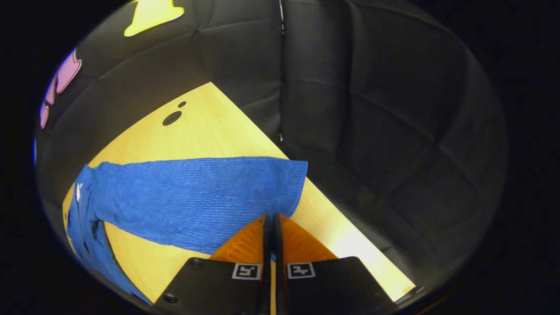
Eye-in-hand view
The camera's distance to the spot at x=311, y=78 is greater than its distance to the spot at x=157, y=191 by 31.0 cm.
The camera's distance to the spot at x=375, y=203 is greater than its distance to the spot at x=188, y=105 by 13.0 cm.
The camera's distance to the spot at x=308, y=88 is greater than its distance to the spot at x=150, y=76 by 23.7 cm.
